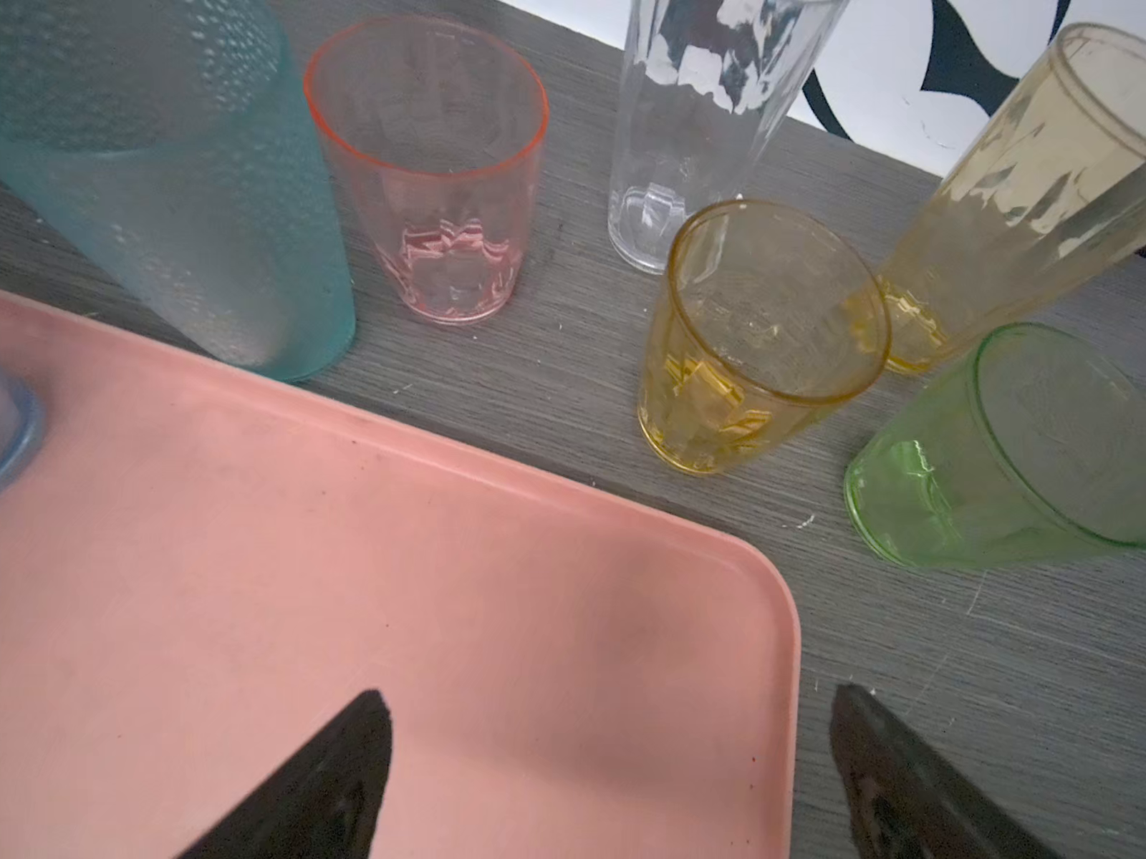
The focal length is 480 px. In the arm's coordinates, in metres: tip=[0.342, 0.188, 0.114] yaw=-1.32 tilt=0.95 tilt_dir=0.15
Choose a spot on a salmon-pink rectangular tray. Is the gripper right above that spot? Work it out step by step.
Salmon-pink rectangular tray: pixel (244, 552)
Where the gripper would land: (570, 704)
Error right in the picture ≈ -0.125 m
Error up in the picture ≈ 0.048 m
Picture right, in the arm's axes = (cos(yaw), sin(yaw)) = (cos(-1.32), sin(-1.32)) = (0.248, -0.969)
Picture up, in the arm's axes = (-sin(yaw), cos(yaw)) = (0.969, 0.248)
Move = error right * picture right + error up * picture up = -0.125 * (0.248, -0.969) + 0.048 * (0.969, 0.248) = (0.016, 0.133) m
New position = tip + move = (0.342, 0.188) + (0.016, 0.133) = (0.358, 0.321) m
Length of the move = sqrt(0.016^2 + 0.133^2) = 0.134 m
Lined up (within 0.02 m)? 0.134 >= 0.02, so no
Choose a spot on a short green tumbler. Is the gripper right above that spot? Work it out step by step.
Short green tumbler: pixel (965, 452)
Where the gripper would land: (570, 704)
Error right in the picture ≈ 0.133 m
Error up in the picture ≈ 0.073 m
Picture right, in the arm's axes = (cos(yaw), sin(yaw)) = (cos(-1.32), sin(-1.32)) = (0.248, -0.969)
Picture up, in the arm's axes = (-sin(yaw), cos(yaw)) = (0.969, 0.248)
Move = error right * picture right + error up * picture up = 0.133 * (0.248, -0.969) + 0.073 * (0.969, 0.248) = (0.104, -0.111) m
New position = tip + move = (0.342, 0.188) + (0.104, -0.111) = (0.446, 0.077) m
Length of the move = sqrt(0.104^2 + (-0.111)^2) = 0.152 m
Lined up (within 0.02 m)? 0.152 >= 0.02, so no
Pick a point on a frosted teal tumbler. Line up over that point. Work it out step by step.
Frosted teal tumbler: pixel (135, 112)
Where the gripper would land: (570, 704)
Error right in the picture ≈ -0.156 m
Error up in the picture ≈ 0.164 m
Picture right, in the arm's axes = (cos(yaw), sin(yaw)) = (cos(-1.32), sin(-1.32)) = (0.248, -0.969)
Picture up, in the arm's axes = (-sin(yaw), cos(yaw)) = (0.969, 0.248)
Move = error right * picture right + error up * picture up = -0.156 * (0.248, -0.969) + 0.164 * (0.969, 0.248) = (0.120, 0.192) m
New position = tip + move = (0.342, 0.188) + (0.120, 0.192) = (0.462, 0.380) m
Length of the move = sqrt(0.120^2 + 0.192^2) = 0.226 m
Lined up before the move (within 0.02 m)? 0.226 >= 0.02, so no
